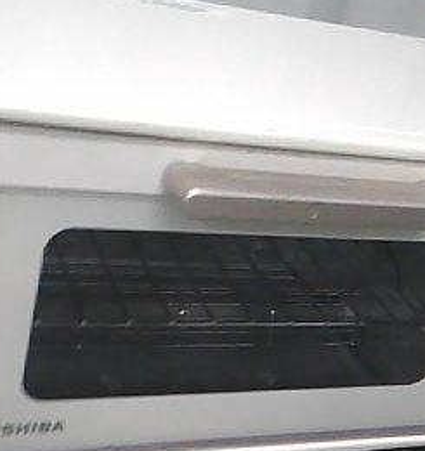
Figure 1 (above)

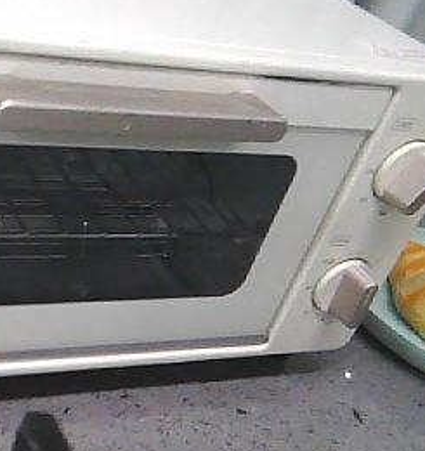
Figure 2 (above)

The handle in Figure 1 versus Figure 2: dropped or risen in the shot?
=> dropped
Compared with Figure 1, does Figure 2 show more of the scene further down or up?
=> down
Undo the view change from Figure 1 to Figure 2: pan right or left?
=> left
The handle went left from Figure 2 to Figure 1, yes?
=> no
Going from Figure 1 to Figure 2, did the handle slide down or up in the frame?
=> up
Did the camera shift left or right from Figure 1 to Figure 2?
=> right
